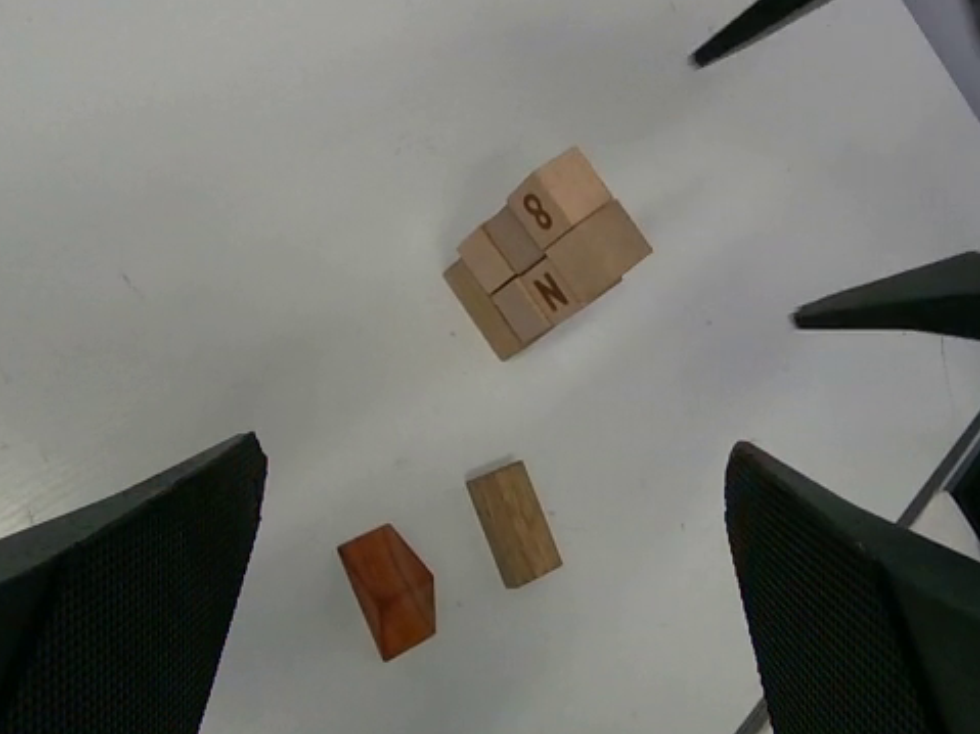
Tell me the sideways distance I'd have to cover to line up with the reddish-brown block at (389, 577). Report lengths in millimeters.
56 millimetres to the left

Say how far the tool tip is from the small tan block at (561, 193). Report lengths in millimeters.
222 millimetres

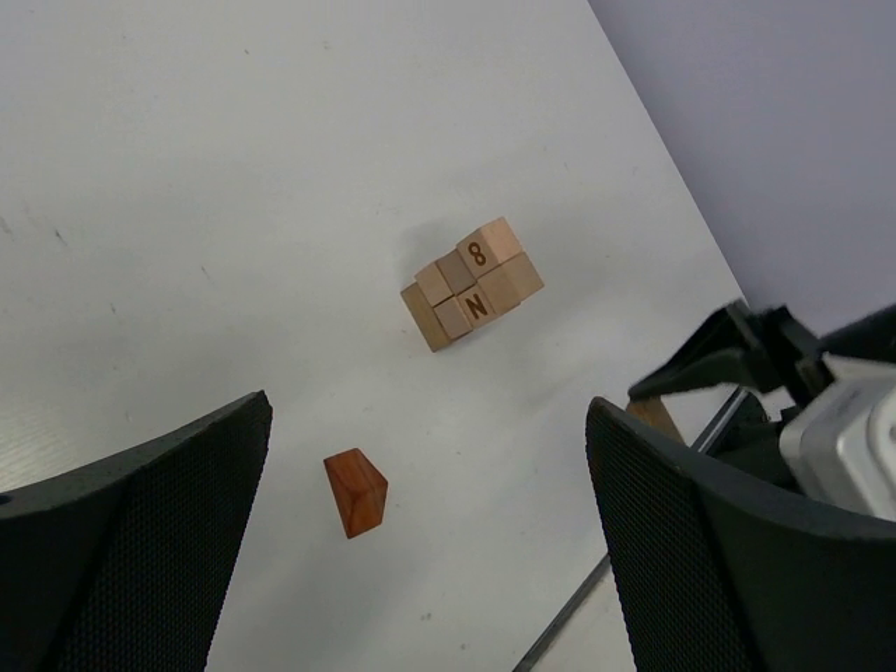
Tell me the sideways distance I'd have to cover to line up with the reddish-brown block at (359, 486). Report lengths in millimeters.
55 millimetres to the left

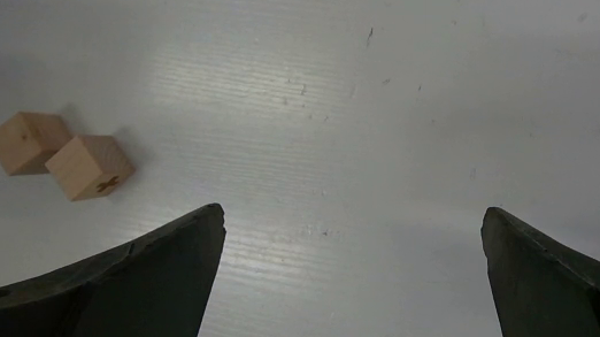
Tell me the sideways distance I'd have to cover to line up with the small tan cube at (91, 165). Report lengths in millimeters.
161 millimetres to the left

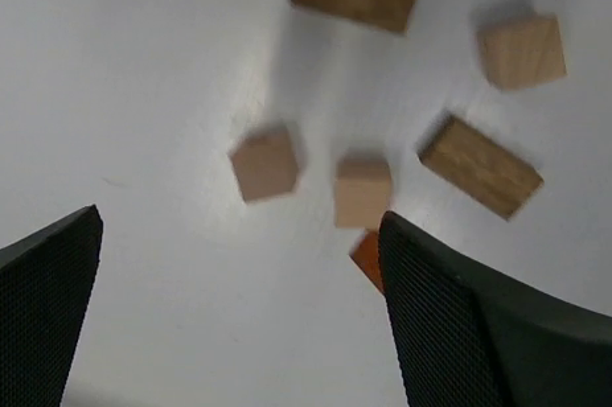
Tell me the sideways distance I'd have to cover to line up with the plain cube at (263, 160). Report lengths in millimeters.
8 millimetres to the right

